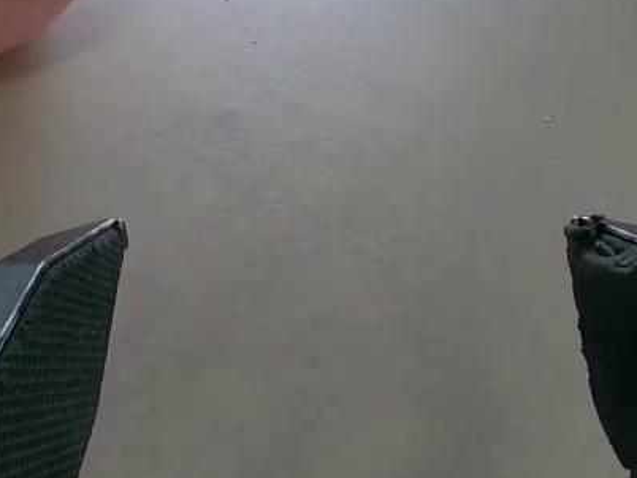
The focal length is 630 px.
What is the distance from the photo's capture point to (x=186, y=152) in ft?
0.704

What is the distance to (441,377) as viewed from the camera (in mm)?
185

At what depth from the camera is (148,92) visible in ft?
0.743

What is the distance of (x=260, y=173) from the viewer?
0.216 metres

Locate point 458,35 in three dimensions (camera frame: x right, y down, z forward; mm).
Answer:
(65, -94, 289)

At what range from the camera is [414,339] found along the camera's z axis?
19.1 centimetres

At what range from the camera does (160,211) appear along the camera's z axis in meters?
0.199

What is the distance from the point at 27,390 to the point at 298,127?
177mm

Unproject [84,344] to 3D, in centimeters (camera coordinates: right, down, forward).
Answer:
(-3.1, 1.4, 8.3)

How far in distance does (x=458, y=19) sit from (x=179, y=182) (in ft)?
0.550

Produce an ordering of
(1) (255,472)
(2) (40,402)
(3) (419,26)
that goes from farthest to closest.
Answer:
(3) (419,26) → (1) (255,472) → (2) (40,402)

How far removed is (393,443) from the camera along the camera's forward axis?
0.170 metres

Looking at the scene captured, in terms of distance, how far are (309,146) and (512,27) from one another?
0.140 metres

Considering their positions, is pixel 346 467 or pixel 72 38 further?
pixel 72 38

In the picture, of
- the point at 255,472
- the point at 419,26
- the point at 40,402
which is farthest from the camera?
the point at 419,26

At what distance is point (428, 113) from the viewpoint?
0.827 ft

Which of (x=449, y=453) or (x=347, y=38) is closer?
(x=449, y=453)

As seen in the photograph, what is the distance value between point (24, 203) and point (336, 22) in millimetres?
155

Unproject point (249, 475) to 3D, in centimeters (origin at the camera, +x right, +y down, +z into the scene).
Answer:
(-1.7, 5.9, 15.9)

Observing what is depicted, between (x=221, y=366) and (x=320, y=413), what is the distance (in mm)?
30

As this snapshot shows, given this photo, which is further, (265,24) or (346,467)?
(265,24)

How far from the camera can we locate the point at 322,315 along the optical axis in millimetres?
190

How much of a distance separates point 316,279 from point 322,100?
0.081 m
